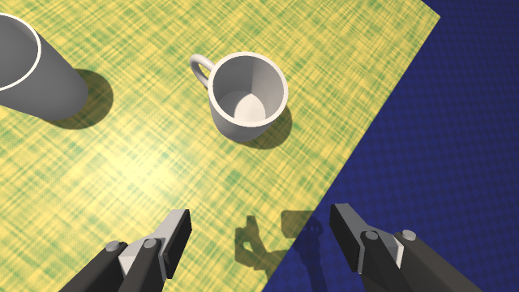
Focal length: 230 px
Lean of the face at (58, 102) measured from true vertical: 4 deg
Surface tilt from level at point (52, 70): 88 deg
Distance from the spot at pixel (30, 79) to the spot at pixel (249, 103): 22 cm
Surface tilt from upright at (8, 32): 2 deg
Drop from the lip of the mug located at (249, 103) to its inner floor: 8 cm
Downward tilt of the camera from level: 74 deg
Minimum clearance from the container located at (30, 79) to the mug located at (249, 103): 13 cm
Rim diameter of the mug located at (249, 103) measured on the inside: 8 cm
